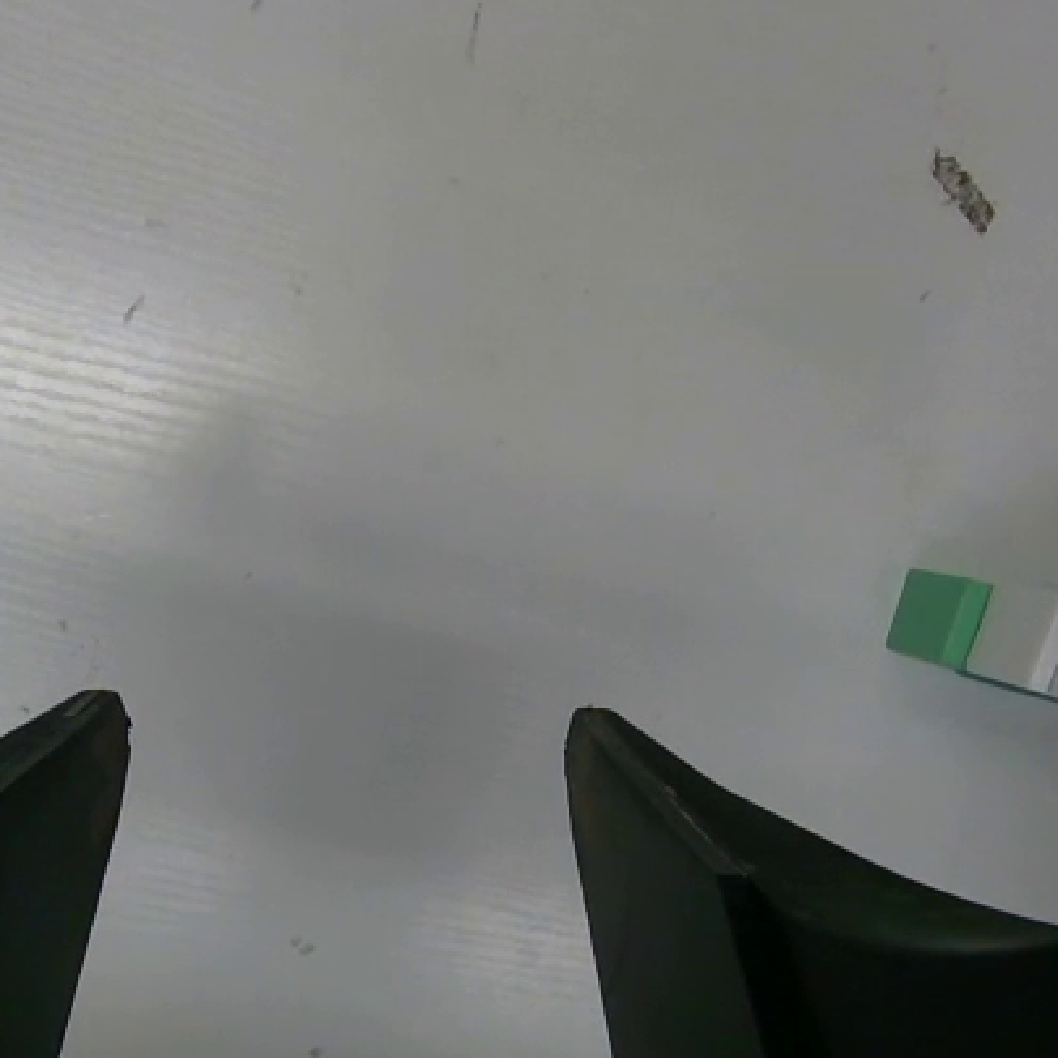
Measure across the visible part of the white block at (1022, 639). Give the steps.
Actual span ≈ 3.0 cm
Endpoints: (1007, 682), (1041, 591)
Span in the image = √((1041 - 1007)² + (682 - 591)²) = 97 px
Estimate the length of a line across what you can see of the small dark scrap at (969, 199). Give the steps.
Actual span ≈ 3.1 cm
Endpoints: (932, 156), (990, 223)
Span in the image = √((990 - 932)² + (223 - 156)²) = 89 px
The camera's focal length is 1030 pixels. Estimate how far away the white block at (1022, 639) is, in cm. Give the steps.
Depth = focal length × actual span / span in the image = 1030 × 3.0 / 97 = 31.9 cm
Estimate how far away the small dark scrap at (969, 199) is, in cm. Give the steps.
Depth = focal length × actual span / span in the image = 1030 × 3.1 / 89 = 35.9 cm
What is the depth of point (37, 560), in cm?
31.1
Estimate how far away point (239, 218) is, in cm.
30.6
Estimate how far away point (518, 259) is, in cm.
32.1
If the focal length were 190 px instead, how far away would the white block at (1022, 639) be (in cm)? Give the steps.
Depth = focal length × actual span / span in the image = 190 × 3.0 / 97 = 5.9 cm
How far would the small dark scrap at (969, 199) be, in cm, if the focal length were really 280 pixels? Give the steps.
Depth = focal length × actual span / span in the image = 280 × 3.1 / 89 = 9.8 cm
